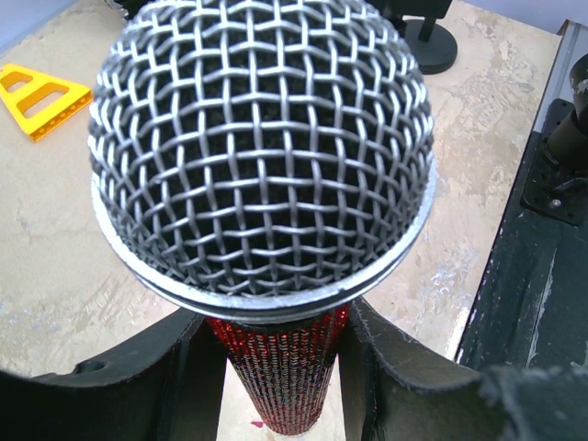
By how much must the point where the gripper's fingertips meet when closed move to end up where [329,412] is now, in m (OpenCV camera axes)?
(0.036, 0.147, 0.204)

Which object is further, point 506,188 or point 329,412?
point 506,188

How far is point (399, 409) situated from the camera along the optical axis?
5.6 centimetres

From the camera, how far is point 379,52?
5.9 centimetres

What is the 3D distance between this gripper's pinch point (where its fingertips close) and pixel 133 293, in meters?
0.304

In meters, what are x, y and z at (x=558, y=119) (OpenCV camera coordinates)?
(0.356, -0.136, 0.519)

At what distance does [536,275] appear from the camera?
0.418 metres

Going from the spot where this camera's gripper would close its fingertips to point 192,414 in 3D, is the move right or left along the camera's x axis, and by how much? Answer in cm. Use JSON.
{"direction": "left", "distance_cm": 2.1}

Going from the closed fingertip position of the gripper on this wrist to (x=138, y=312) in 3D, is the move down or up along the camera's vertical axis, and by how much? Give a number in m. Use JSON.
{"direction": "down", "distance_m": 0.066}

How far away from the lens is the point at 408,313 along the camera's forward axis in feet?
1.312

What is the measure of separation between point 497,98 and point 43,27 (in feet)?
2.219

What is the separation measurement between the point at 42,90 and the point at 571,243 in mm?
678

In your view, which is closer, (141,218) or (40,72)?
(141,218)

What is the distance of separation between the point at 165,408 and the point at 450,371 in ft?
0.177

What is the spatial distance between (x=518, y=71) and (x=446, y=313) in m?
0.411

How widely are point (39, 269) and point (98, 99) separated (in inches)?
16.72

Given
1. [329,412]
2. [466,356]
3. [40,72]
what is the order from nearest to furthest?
[329,412], [466,356], [40,72]

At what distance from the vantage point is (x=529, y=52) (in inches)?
23.82

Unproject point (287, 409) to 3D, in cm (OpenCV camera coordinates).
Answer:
(-0.3, 7.2, 14.9)

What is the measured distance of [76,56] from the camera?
568 millimetres

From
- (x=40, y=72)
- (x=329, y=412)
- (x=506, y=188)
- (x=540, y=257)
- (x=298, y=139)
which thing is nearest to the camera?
(x=298, y=139)

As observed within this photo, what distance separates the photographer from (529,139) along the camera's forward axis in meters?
0.516

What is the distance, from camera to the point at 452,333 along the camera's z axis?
0.390 meters

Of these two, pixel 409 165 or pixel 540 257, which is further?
pixel 540 257

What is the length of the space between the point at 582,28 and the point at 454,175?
1.312 ft

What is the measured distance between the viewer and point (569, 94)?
55.3 cm

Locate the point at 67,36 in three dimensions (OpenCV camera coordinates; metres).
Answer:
(-0.334, -0.272, 0.588)
